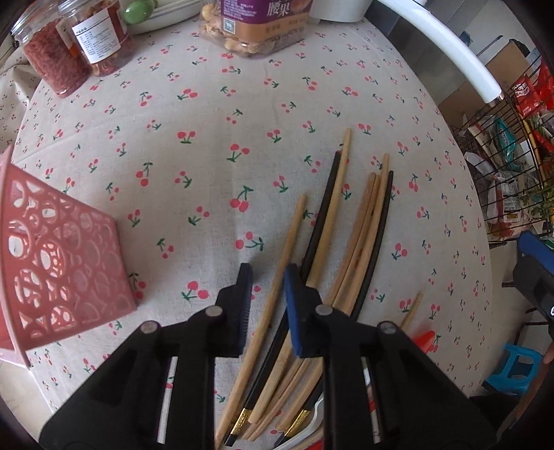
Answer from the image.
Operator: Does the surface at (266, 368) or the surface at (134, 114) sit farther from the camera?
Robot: The surface at (134, 114)
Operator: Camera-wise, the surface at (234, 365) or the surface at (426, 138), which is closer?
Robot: The surface at (234, 365)
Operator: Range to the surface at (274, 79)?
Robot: 6.3 in
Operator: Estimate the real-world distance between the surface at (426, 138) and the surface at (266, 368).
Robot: 10.3 in
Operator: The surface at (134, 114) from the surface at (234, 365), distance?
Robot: 8.1 in
